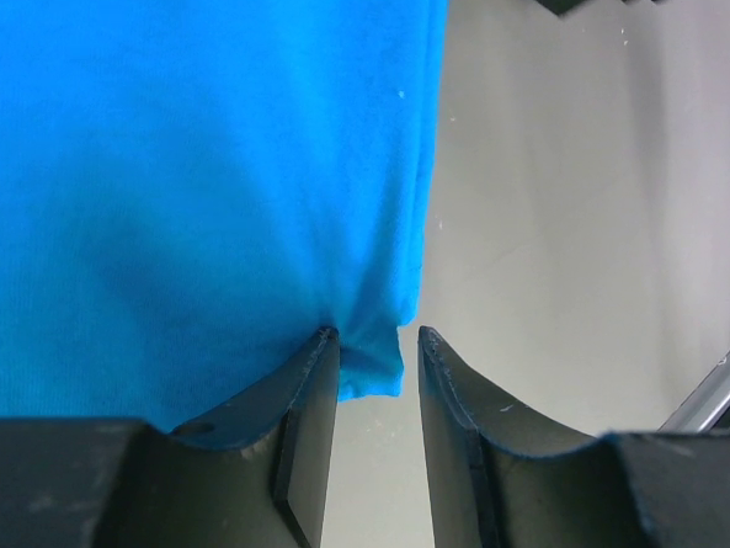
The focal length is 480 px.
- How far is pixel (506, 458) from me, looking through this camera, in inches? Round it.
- 2in
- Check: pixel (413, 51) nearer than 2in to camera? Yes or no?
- no
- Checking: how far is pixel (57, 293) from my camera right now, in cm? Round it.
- 11cm
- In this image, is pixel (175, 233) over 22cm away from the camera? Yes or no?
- no
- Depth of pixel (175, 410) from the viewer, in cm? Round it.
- 13cm
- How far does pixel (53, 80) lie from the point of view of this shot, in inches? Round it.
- 4in
